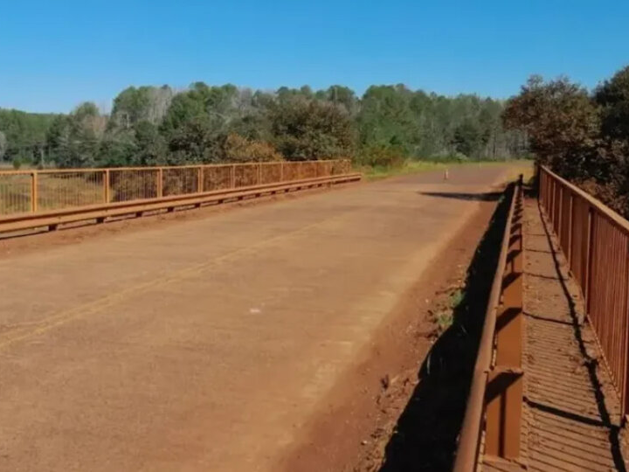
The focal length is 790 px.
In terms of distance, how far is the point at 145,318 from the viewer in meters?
8.50

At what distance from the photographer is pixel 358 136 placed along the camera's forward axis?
71.1 meters

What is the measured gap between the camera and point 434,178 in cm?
5573

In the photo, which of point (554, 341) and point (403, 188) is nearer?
point (554, 341)

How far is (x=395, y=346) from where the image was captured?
789cm

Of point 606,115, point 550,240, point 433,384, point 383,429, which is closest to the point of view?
point 383,429

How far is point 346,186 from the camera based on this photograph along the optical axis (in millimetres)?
42301

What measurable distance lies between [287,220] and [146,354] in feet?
45.4

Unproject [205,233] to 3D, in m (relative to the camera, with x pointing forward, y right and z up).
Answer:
(17.23, -2.37, 0.05)

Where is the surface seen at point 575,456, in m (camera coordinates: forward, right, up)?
(4.55, 1.48, -1.25)

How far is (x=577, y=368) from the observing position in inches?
247

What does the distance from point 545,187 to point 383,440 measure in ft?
54.6

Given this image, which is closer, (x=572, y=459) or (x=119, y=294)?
(x=572, y=459)

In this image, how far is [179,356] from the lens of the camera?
23.4 ft

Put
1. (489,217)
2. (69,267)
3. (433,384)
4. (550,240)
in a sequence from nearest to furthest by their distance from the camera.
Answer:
(433,384) < (69,267) < (550,240) < (489,217)

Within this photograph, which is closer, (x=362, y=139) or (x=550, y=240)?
(x=550, y=240)

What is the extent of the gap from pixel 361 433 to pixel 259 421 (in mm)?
723

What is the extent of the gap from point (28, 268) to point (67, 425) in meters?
7.20

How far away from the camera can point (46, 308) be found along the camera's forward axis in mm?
8847

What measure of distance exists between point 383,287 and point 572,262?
2494 mm

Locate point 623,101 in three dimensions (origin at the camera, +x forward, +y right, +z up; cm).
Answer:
(3574, 1372, 596)

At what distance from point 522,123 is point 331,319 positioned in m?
28.1

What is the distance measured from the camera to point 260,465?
485 cm
